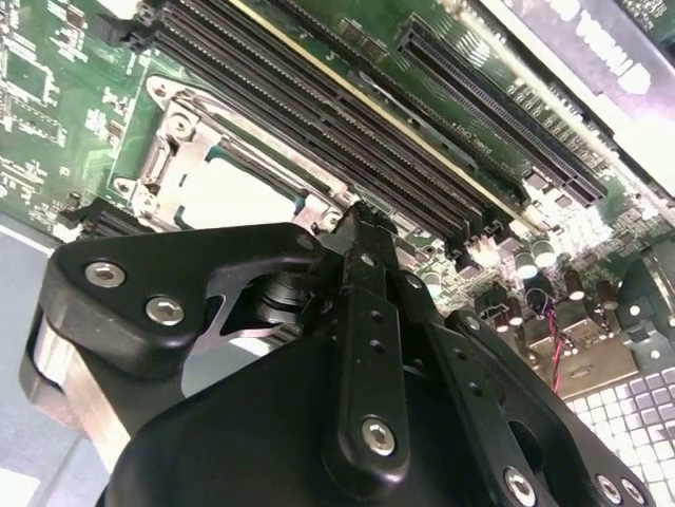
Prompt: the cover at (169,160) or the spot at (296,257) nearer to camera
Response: spot at (296,257)

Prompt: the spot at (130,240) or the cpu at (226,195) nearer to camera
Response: spot at (130,240)

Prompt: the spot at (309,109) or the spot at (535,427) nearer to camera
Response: spot at (535,427)

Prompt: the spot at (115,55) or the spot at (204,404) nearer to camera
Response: spot at (204,404)

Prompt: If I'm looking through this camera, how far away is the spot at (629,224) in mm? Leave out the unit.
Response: 161

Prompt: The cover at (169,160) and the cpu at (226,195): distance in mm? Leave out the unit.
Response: 26

